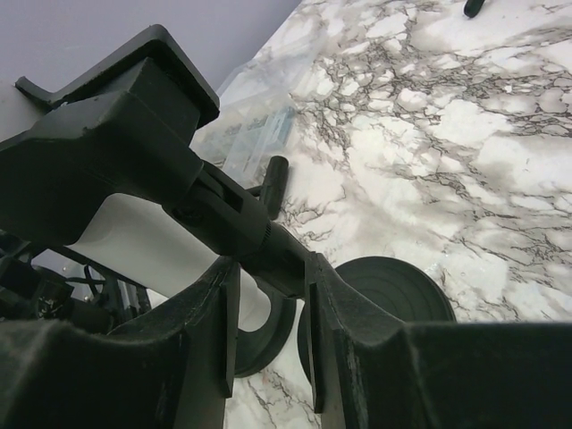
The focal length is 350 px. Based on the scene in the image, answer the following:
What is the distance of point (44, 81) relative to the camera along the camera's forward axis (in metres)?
0.536

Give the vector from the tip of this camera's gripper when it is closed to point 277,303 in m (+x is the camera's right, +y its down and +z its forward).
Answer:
(-0.003, 0.055, 0.153)

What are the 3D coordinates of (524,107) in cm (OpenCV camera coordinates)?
(18.0, -8.3, 26.4)

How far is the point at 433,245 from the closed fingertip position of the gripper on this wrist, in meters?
0.154

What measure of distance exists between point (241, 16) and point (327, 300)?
665mm

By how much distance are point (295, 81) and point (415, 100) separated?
0.208 metres

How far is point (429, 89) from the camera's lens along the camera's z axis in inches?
13.08

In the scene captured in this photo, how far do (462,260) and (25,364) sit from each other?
0.819 feet

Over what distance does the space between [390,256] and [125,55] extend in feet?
0.735

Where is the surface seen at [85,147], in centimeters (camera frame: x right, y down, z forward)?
(-5.1, -1.7, 8.7)

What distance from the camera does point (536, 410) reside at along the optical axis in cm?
2.9

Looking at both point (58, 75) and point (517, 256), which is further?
point (58, 75)

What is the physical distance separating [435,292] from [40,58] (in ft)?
2.047

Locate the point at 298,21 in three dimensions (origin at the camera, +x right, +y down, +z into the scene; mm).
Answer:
(16, -331, 591)

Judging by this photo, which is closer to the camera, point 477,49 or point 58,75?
point 477,49

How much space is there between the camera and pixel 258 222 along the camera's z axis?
13.3 cm

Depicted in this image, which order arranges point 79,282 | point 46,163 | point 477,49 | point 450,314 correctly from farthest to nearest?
point 79,282 > point 477,49 > point 450,314 > point 46,163

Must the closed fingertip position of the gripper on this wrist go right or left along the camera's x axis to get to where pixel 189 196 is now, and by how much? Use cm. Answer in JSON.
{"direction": "left", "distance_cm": 2.5}

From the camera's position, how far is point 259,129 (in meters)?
0.423

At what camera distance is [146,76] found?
0.104m

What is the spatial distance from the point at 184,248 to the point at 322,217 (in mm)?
186

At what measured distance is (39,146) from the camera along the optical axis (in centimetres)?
9.3

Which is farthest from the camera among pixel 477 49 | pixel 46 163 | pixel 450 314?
pixel 477 49

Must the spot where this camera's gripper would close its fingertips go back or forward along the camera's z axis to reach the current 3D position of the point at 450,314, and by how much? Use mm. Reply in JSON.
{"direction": "forward", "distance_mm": 64}

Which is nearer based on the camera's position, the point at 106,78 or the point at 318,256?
the point at 106,78

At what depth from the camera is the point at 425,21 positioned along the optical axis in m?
0.386

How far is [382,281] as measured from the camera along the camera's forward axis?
0.815ft
